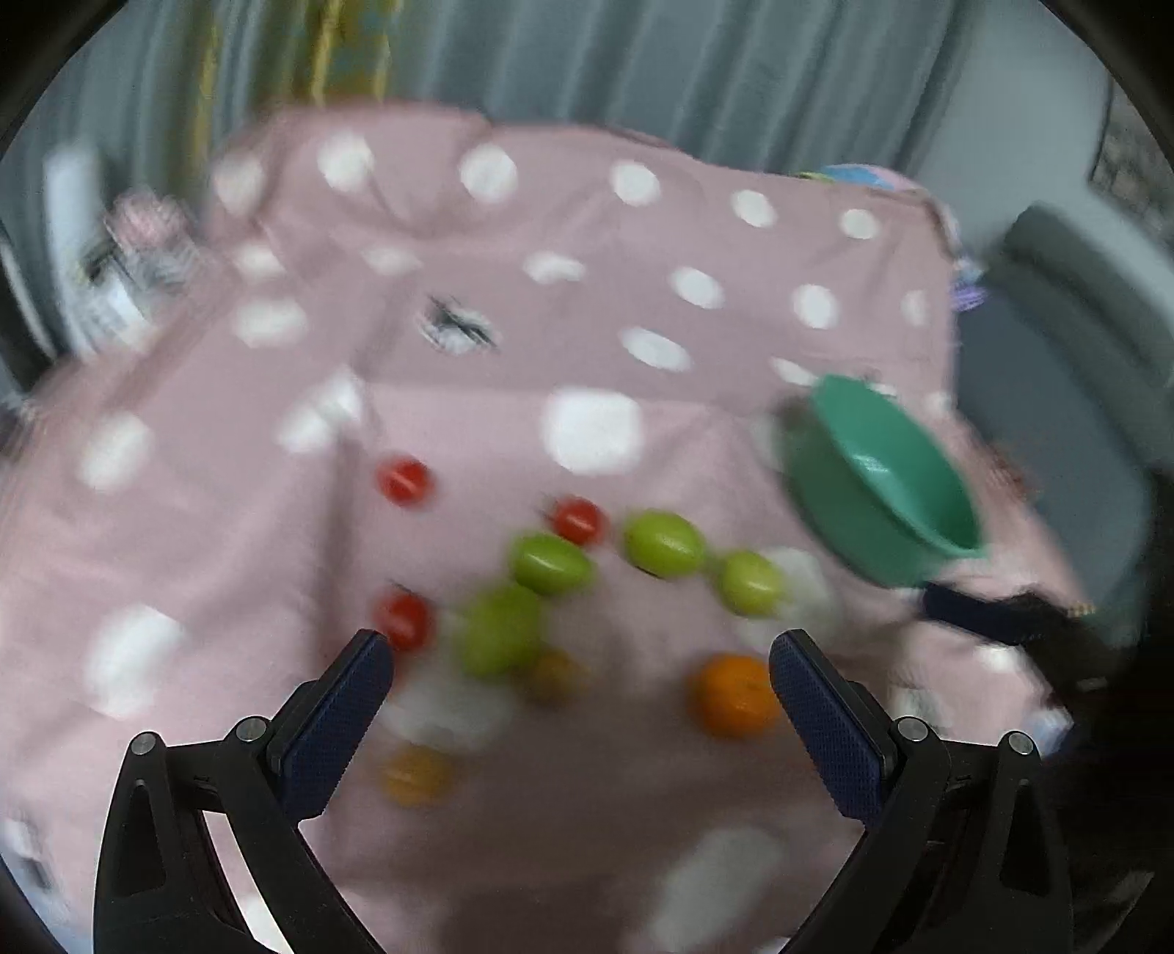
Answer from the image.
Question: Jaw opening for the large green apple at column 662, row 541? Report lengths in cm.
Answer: about 4.6 centimeters

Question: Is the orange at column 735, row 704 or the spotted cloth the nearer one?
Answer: the orange

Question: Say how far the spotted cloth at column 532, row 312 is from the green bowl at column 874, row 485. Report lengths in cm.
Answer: about 34.5 centimeters

